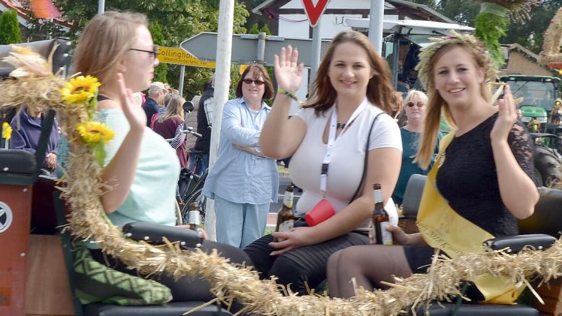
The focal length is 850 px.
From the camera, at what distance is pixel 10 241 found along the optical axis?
2879 mm

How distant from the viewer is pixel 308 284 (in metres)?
3.58

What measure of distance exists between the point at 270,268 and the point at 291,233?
19cm

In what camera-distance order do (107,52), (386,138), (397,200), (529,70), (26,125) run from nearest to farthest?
1. (107,52)
2. (386,138)
3. (26,125)
4. (397,200)
5. (529,70)

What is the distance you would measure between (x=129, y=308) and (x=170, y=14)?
32.5m

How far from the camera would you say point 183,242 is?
299 centimetres

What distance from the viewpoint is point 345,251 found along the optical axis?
3.38m

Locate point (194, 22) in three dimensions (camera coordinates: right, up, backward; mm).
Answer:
(-3510, 5522, -34820)

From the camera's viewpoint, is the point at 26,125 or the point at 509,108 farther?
the point at 26,125

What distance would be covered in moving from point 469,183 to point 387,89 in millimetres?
788

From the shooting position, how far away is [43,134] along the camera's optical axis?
2.86m

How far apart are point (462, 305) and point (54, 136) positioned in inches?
100

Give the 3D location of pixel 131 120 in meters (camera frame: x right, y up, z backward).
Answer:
(-0.50, 0.13, -2.85)

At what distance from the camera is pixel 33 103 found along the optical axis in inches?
110

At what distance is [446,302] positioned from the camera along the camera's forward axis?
3274 millimetres

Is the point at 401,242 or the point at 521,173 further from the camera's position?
the point at 401,242

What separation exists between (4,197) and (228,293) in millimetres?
847

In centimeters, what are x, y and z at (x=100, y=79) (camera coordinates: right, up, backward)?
(-67, 29, -315)

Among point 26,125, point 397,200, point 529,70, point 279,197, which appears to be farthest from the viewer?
point 529,70

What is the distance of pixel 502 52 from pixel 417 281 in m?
1.25

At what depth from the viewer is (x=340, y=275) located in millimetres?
3367

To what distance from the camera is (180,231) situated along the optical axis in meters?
3.01

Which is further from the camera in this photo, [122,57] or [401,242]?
[401,242]
